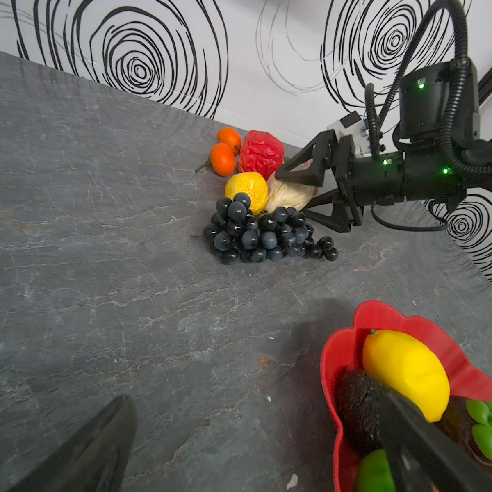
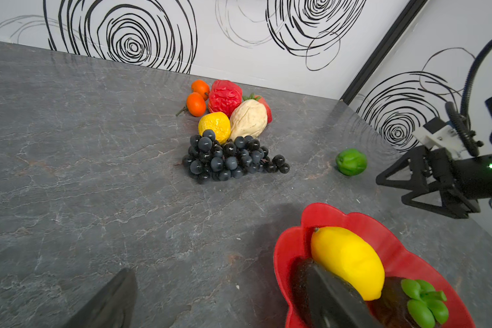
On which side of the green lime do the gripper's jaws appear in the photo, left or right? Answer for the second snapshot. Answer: Left
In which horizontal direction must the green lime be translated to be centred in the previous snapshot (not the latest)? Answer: Left
